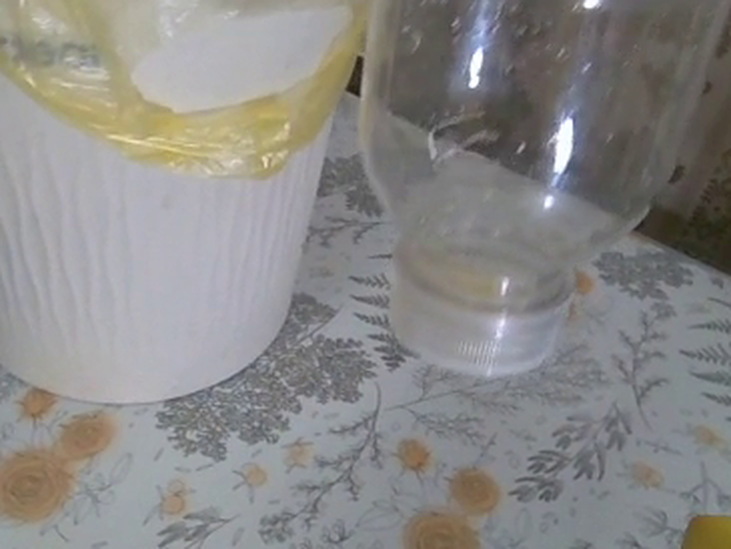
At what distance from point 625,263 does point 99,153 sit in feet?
1.459

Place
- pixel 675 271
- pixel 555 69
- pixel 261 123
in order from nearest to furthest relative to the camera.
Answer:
pixel 555 69, pixel 261 123, pixel 675 271

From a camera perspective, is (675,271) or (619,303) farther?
(675,271)

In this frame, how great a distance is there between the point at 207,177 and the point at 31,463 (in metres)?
0.195

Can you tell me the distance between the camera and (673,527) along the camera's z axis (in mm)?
451

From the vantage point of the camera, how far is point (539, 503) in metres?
0.446

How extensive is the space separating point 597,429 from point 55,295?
12.98 inches

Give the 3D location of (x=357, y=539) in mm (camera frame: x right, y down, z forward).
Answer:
(-5, 138, 409)

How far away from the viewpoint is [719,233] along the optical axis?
0.702 m

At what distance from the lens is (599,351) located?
550 mm

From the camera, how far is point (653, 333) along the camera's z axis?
0.572 metres

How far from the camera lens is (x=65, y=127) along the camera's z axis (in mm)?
302

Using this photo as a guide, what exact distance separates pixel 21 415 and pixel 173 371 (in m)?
0.092

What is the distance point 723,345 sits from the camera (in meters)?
0.574

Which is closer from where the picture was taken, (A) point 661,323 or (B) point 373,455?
(B) point 373,455

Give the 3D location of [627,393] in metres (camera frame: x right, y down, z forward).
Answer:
(0.166, 0.076, 0.524)

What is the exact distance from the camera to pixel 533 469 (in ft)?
1.523

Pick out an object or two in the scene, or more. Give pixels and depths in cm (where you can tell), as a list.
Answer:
- clear bottle [559, 95]
- bin [95, 235]: 34.8 cm
